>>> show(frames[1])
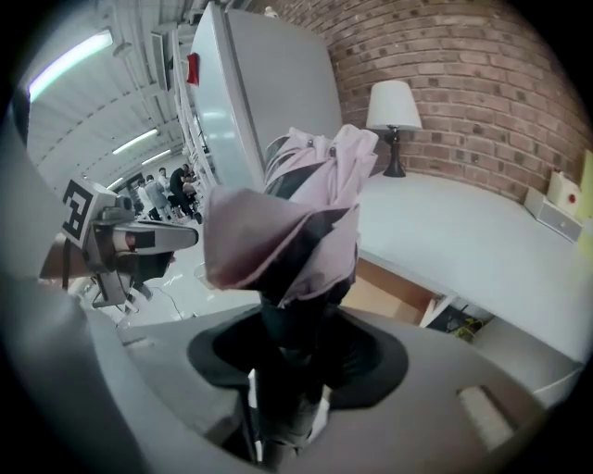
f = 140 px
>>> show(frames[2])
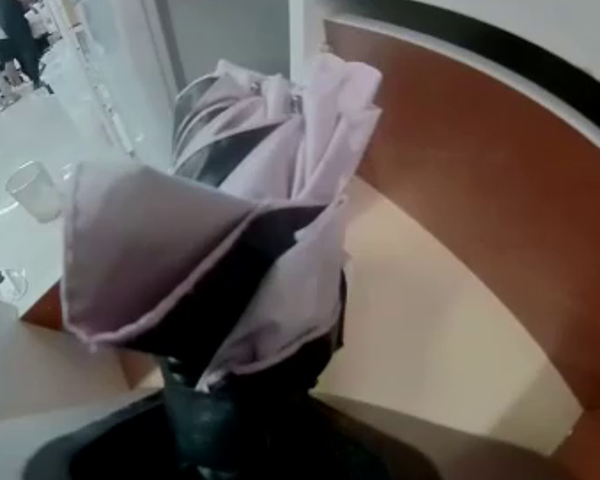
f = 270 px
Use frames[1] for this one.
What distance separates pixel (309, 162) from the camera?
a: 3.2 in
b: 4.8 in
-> a
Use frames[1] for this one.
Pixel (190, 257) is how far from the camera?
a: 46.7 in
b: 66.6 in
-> b
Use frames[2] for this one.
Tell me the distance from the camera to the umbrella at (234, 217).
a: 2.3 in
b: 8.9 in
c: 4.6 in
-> a
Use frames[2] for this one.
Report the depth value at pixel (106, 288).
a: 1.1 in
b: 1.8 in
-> b
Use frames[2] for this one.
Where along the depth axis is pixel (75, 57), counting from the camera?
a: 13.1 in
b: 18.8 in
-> b
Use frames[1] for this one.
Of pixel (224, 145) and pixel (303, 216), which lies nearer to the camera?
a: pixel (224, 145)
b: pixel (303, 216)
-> b
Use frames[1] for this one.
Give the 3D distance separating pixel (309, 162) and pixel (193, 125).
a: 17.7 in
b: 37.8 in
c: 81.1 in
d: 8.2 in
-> b
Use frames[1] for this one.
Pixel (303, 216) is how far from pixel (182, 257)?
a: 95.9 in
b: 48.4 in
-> a
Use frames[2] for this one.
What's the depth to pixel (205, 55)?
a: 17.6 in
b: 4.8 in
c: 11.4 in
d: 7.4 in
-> c
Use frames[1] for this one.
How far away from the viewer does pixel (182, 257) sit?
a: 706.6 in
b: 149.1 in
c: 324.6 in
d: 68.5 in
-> d
